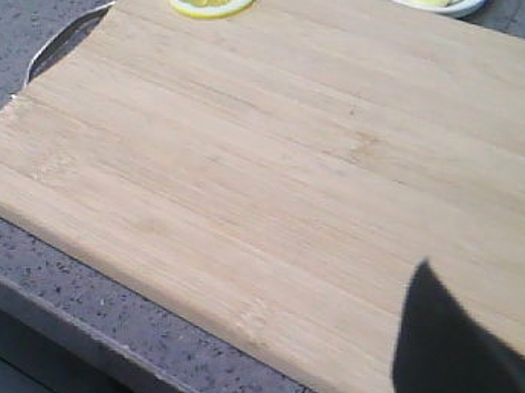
**Can you tell me the distance from the gripper's fingers to the wooden cutting board at <260, 166> (centimetres)?**
approx. 27.0 centimeters

